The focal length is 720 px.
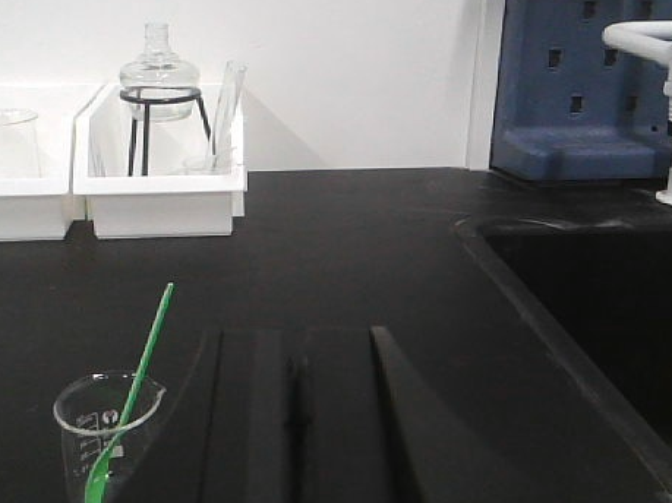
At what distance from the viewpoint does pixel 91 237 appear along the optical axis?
0.658 metres

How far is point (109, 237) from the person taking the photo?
2.166 ft

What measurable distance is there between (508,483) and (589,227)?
703mm

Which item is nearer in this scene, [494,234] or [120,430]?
[120,430]

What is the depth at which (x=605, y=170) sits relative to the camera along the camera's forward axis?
80.6cm

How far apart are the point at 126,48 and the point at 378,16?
288mm

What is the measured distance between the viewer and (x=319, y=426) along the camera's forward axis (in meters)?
0.094

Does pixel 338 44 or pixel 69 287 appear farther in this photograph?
pixel 338 44

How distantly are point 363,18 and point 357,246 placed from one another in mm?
308

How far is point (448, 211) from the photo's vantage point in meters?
0.746

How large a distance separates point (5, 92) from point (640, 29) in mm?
661

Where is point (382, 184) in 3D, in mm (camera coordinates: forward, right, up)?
(822, 53, 76)

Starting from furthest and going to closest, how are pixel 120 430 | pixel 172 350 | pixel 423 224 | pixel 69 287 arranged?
1. pixel 423 224
2. pixel 69 287
3. pixel 172 350
4. pixel 120 430

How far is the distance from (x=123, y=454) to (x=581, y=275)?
1.814 ft

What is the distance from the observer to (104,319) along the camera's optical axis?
515 mm

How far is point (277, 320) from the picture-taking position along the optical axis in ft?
1.718

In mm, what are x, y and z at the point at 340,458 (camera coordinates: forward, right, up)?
(89, 0, -25)

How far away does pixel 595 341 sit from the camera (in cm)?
79.3

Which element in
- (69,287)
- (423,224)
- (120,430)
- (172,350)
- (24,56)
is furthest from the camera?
(24,56)

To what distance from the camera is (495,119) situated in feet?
2.831

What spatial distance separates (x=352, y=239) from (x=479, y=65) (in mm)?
313

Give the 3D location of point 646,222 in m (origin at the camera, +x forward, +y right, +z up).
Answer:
(0.755, 0.313, 0.030)

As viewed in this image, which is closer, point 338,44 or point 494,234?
point 494,234
